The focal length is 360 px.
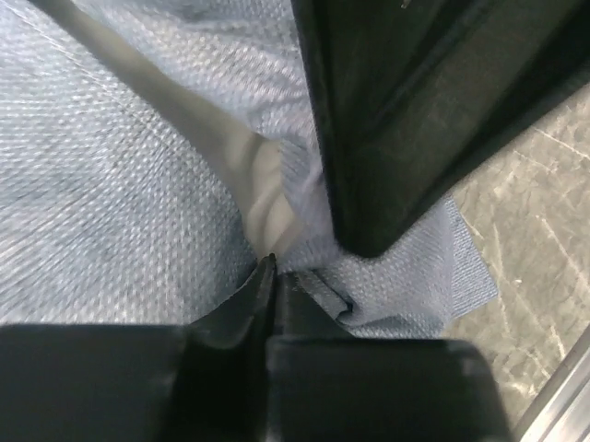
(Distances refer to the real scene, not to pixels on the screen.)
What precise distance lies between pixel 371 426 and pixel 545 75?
0.237 feet

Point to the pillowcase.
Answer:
(111,184)

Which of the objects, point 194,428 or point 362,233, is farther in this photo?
point 362,233

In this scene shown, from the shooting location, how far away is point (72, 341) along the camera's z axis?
0.109 feet

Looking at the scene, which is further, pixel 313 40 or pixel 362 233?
pixel 362 233

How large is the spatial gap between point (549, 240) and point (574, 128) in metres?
0.092

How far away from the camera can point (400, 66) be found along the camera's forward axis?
70mm

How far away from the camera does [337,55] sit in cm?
7.0

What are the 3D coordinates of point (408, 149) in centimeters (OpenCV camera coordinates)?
(2.5, -1.6, 8.0)

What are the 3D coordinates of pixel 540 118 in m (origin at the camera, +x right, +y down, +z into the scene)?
(0.047, -0.020, 0.068)

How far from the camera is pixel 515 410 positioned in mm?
313

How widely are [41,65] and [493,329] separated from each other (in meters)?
0.365

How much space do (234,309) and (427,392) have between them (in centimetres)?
6.6

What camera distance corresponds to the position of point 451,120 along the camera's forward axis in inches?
2.96

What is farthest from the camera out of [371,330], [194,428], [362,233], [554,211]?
[554,211]

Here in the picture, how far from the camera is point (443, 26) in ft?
0.215

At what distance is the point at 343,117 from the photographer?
3.01 inches

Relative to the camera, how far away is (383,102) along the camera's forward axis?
74 millimetres
